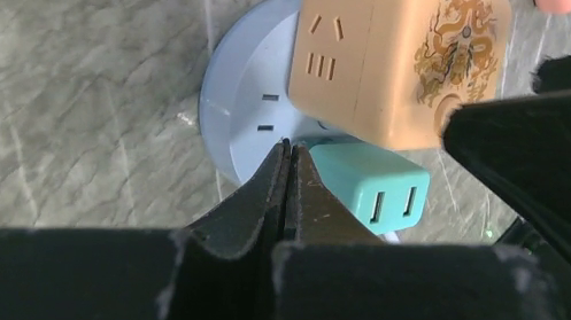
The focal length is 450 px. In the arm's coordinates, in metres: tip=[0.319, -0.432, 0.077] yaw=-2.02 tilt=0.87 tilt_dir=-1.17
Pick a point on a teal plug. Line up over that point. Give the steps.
Teal plug: pixel (370, 185)
Spot straight below the gripper: (243, 128)
Gap right in the image ≈ 0.024 m
Gap up in the image ≈ -0.014 m
Image right, in the arm's axes = (cos(yaw), sin(yaw)) = (cos(-2.02), sin(-2.02)) = (-0.434, -0.901)
Image up, in the arm's axes = (-sin(yaw), cos(yaw)) = (0.901, -0.434)
Move = gap right × image right + gap up × image up = 0.024 × (-0.434, -0.901) + (-0.014) × (0.901, -0.434) = (-0.023, -0.016) m
Target = tip + move = (0.319, -0.432) + (-0.023, -0.016) = (0.296, -0.448) m
Distance to move = √((-0.023)² + (-0.016)²) = 0.028 m
Lined up before the move (within 0.02 m)? 0.028 ≥ 0.02, so no
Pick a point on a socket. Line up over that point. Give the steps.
Socket: pixel (246, 104)
Spot straight below the gripper: (243, 128)
Gap right in the image ≈ 0.001 m
Gap up in the image ≈ 0.009 m
Image right, in the arm's axes = (cos(yaw), sin(yaw)) = (cos(-2.02), sin(-2.02)) = (-0.434, -0.901)
Image up, in the arm's axes = (-sin(yaw), cos(yaw)) = (0.901, -0.434)
Move = gap right × image right + gap up × image up = 0.001 × (-0.434, -0.901) + 0.009 × (0.901, -0.434) = (0.008, -0.005) m
Target = tip + move = (0.319, -0.432) + (0.008, -0.005) = (0.327, -0.437) m
Distance to move = √(0.008² + (-0.005)²) = 0.009 m
Lined up before the move (within 0.02 m)? 0.009 < 0.02, so yes
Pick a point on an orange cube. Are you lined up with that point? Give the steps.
Orange cube: pixel (399, 53)
Spot straight below the gripper: (243, 128)
Gap right in the image ≈ 0.021 m
Gap up in the image ≈ 0.035 m
Image right, in the arm's axes = (cos(yaw), sin(yaw)) = (cos(-2.02), sin(-2.02)) = (-0.434, -0.901)
Image up, in the arm's axes = (-sin(yaw), cos(yaw)) = (0.901, -0.434)
Move = gap right × image right + gap up × image up = 0.021 × (-0.434, -0.901) + 0.035 × (0.901, -0.434) = (0.022, -0.034) m
Target = tip + move = (0.319, -0.432) + (0.022, -0.034) = (0.341, -0.466) m
Distance to move = √(0.022² + (-0.034)²) = 0.040 m
Lined up (within 0.02 m)? 0.040 ≥ 0.02, so no
